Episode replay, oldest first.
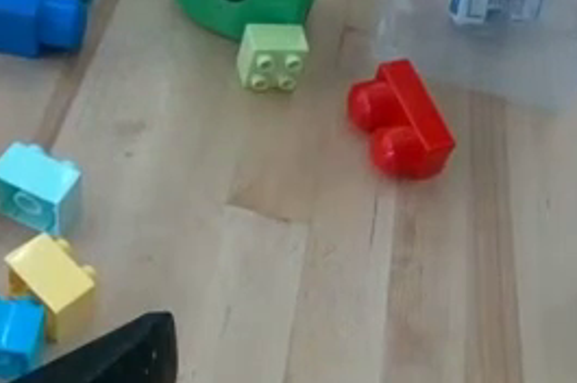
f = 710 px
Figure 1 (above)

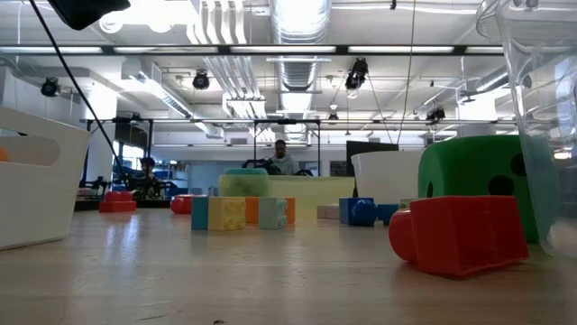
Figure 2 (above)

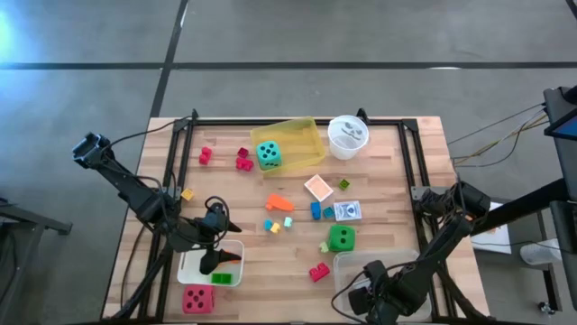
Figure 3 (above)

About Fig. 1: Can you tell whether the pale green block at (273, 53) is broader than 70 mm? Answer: nope
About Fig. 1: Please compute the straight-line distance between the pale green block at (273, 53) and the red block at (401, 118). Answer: roughly 79 mm
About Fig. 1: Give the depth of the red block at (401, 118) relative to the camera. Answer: roughly 394 mm
